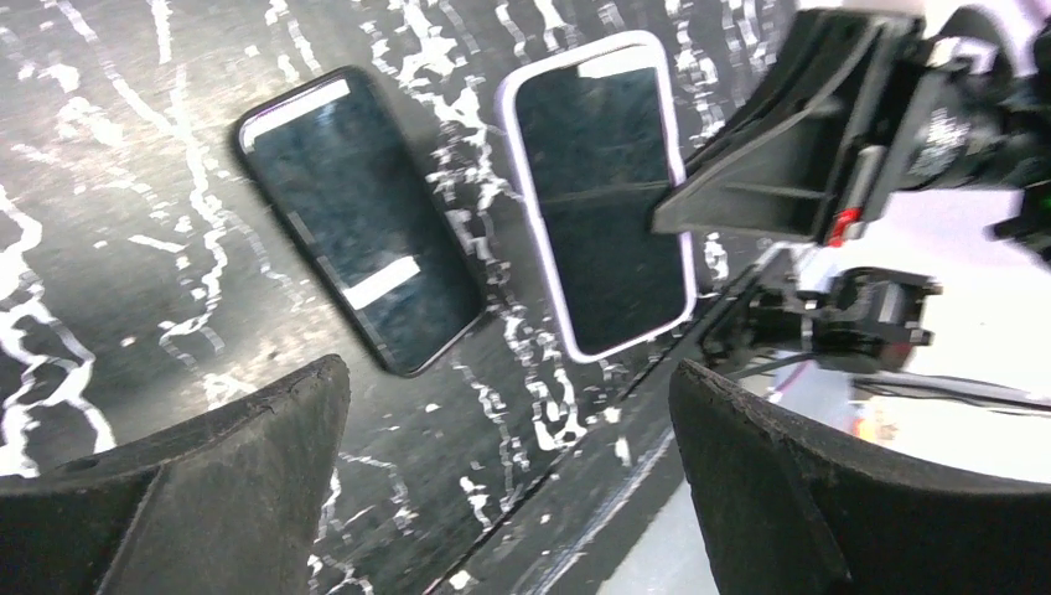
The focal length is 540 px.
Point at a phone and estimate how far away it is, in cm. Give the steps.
Pixel: (601, 198)
Edge pixels: (573, 49), (650, 338)
Apparent span = √((650 − 573)² + (338 − 49)²) = 299 px
True span ≈ 14.8 cm
Depth = focal length × true span / apparent span = 540 × 14.8 / 299 = 26.7 cm
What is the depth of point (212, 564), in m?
0.083
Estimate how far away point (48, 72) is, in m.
0.193
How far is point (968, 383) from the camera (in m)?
0.690
